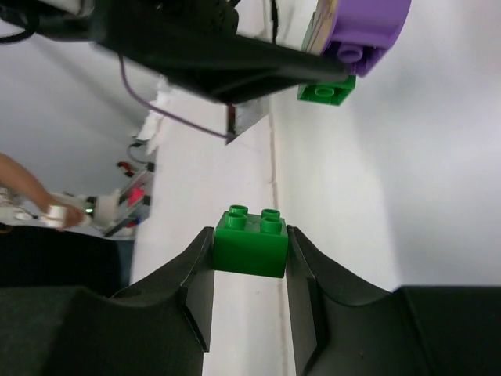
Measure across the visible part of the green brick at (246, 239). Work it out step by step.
Physical span ≈ 3.0 cm
Edges: (215, 236), (287, 245)
Span in pixels = sqrt((287 - 215)^2 + (245 - 236)^2) = 73 px
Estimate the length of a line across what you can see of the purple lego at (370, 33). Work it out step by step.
Physical span ≈ 3.0 cm
Edges: (334, 21), (394, 41)
Span in pixels = sqrt((394 - 334)^2 + (41 - 21)^2) = 63 px
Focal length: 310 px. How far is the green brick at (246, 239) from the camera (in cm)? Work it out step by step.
Depth = focal length * physical span / span in pixels = 310 * 3.0 / 73 = 12.7 cm
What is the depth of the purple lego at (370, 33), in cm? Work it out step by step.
Depth = focal length * physical span / span in pixels = 310 * 3.0 / 63 = 14.8 cm
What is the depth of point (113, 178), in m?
1.75
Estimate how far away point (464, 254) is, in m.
0.26
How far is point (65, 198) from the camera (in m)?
1.04
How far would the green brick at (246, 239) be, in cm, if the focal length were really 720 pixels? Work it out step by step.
Depth = focal length * physical span / span in pixels = 720 * 3.0 / 73 = 29.6 cm
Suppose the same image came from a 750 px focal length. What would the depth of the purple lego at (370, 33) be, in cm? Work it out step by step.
Depth = focal length * physical span / span in pixels = 750 * 3.0 / 63 = 35.7 cm
